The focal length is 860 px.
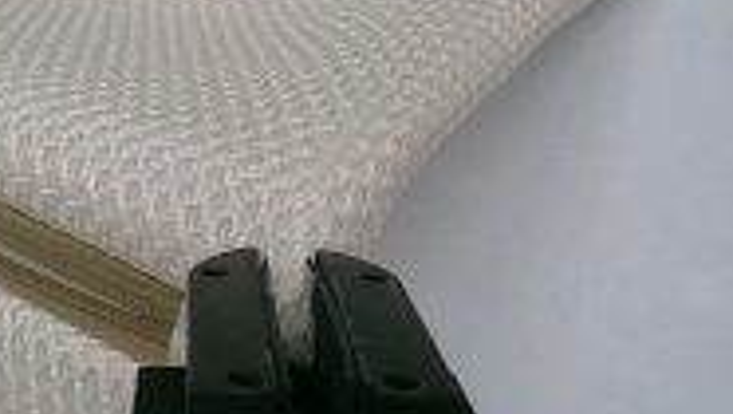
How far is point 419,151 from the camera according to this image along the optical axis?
0.459 ft

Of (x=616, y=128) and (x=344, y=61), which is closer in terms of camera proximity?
(x=344, y=61)

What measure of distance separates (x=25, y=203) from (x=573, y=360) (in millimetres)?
113

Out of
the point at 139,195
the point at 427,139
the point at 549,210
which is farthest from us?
the point at 549,210

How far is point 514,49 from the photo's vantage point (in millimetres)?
180

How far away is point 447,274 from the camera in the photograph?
0.190 metres

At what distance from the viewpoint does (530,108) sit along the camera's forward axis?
0.741 feet

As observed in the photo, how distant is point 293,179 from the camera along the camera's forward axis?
0.117 metres

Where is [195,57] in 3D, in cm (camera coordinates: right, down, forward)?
(-3.3, -2.9, 16.5)

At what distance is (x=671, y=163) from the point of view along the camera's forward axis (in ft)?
0.717

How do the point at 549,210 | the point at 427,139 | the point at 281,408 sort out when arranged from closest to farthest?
1. the point at 281,408
2. the point at 427,139
3. the point at 549,210

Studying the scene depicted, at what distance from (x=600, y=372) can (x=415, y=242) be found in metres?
0.046

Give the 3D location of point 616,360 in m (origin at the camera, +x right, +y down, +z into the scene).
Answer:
(0.049, 0.031, 0.181)

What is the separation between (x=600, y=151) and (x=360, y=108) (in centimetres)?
9.8

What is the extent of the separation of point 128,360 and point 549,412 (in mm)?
94

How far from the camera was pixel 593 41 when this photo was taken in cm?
24.5

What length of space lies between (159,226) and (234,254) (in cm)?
1.5

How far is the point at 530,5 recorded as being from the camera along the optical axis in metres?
0.190

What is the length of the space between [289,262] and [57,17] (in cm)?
10.4

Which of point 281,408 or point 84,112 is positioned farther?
point 84,112

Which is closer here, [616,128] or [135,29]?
[135,29]

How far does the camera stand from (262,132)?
0.419ft

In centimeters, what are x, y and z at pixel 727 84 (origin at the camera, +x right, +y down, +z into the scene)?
(8.9, -3.0, 23.9)
